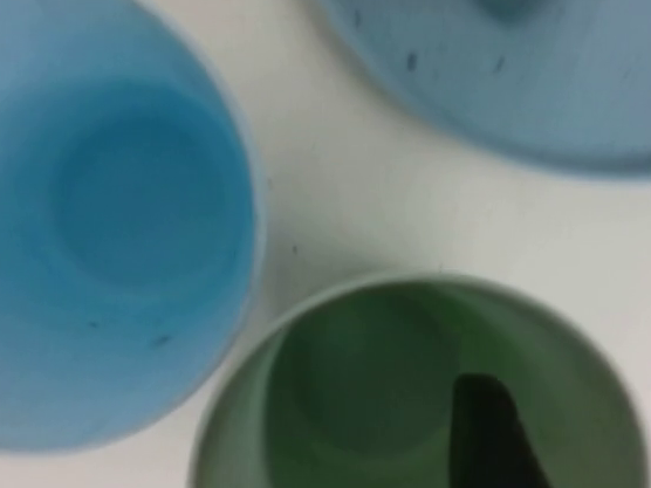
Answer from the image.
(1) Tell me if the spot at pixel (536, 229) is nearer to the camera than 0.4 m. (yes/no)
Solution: Yes.
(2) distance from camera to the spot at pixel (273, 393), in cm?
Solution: 20.9 cm.
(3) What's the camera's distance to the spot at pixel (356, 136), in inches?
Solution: 8.8 in.
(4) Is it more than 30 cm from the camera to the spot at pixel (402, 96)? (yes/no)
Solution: No.
